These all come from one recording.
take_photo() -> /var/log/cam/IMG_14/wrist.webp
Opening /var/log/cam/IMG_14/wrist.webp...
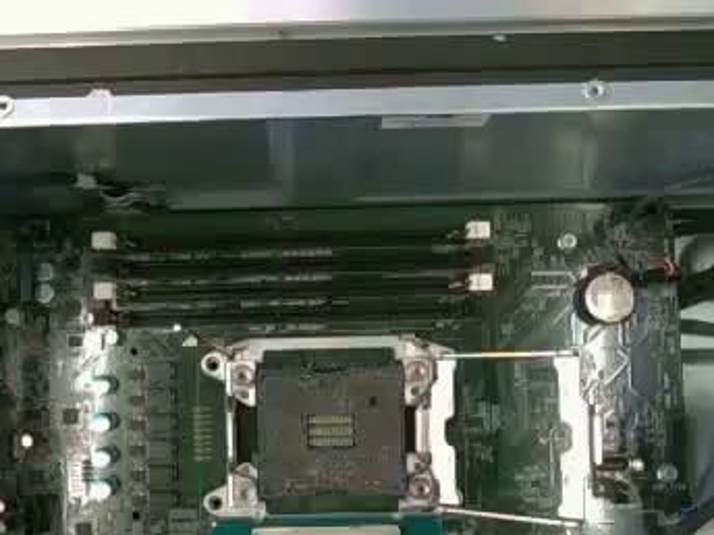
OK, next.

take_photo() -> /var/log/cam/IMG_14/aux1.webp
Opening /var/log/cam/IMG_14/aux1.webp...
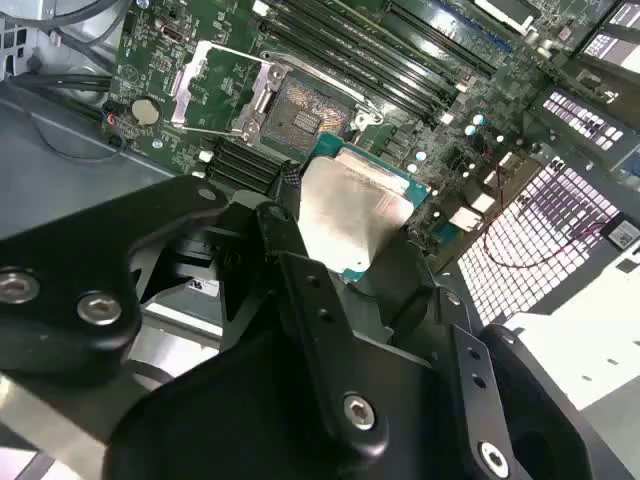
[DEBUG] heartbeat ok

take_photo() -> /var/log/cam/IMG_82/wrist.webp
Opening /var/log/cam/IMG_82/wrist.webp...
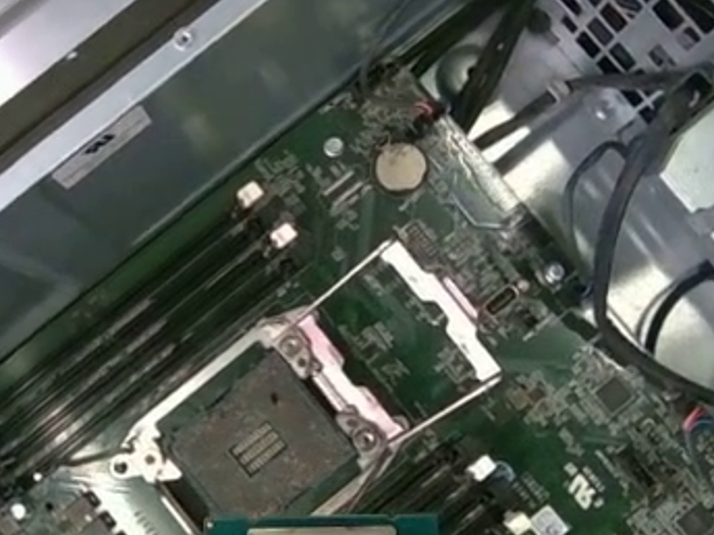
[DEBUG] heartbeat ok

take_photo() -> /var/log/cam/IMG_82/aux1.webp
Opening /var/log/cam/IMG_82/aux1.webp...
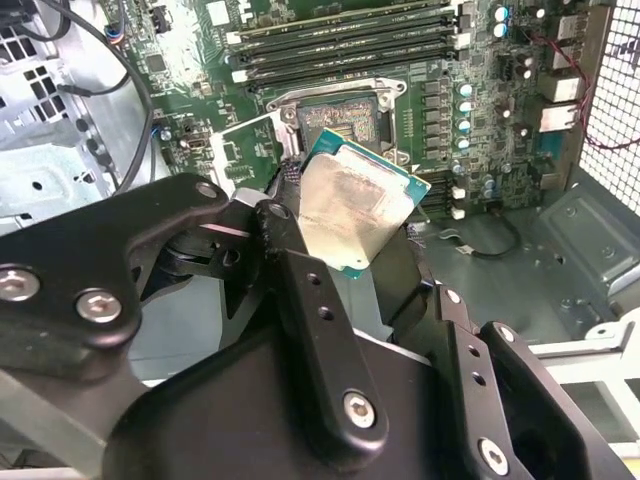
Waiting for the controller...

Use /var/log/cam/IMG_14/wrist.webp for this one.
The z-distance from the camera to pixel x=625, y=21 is 378 millimeters.
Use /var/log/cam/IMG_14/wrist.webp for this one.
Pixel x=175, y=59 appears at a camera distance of 191 millimeters.
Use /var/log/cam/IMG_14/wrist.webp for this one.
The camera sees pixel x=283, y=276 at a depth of 335 millimeters.
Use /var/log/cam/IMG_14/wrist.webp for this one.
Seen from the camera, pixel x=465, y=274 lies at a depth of 334 millimeters.
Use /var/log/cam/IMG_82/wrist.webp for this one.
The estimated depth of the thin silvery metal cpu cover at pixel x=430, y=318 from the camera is 330 millimeters.
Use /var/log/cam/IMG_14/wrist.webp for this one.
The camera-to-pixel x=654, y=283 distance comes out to 348 millimeters.
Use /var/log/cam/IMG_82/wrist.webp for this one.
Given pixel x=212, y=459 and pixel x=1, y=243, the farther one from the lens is pixel x=212, y=459.
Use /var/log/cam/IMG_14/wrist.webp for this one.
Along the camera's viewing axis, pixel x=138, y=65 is 191 millimeters out.
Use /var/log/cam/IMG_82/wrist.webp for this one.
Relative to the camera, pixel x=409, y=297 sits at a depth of 331 millimeters.
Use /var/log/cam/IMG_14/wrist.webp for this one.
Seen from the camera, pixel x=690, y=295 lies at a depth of 360 millimeters.
